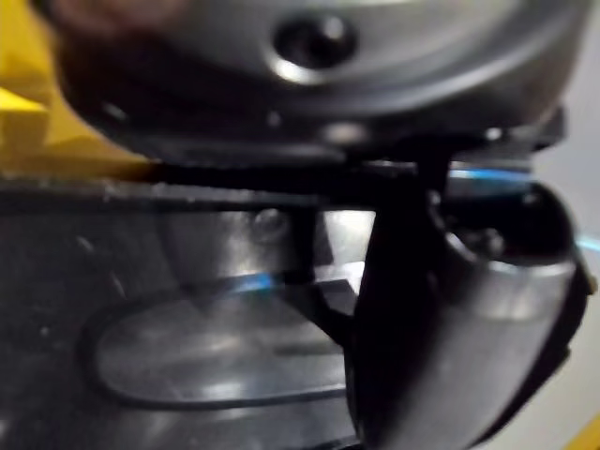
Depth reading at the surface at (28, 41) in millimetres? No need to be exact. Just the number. 80
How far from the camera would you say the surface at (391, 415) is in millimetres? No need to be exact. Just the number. 66
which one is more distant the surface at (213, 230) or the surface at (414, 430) surface at (213, 230)
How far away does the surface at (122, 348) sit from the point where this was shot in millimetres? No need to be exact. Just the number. 111
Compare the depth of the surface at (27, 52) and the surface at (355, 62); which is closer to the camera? surface at (355, 62)
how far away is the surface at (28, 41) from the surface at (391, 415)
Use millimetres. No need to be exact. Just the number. 145
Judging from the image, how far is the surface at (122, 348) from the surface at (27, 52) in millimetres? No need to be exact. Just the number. 104
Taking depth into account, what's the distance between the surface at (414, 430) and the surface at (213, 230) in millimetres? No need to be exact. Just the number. 88
